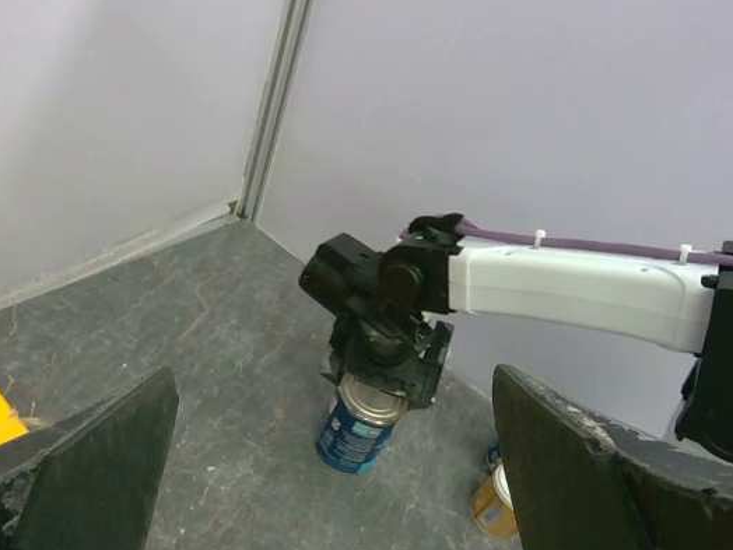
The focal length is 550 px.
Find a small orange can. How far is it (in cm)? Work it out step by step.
Position in the image: (491, 503)
Edge pixels: (486, 478), (498, 536)
Apparent size = √((498 − 486)² + (536 − 478)²) = 59 px
Actual size ≈ 7.0 cm
Depth = focal length × actual size / apparent size = 550 × 7.0 / 59 = 65.3 cm
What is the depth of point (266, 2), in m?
0.76
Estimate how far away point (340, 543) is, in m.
0.59
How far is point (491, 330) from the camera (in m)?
0.84
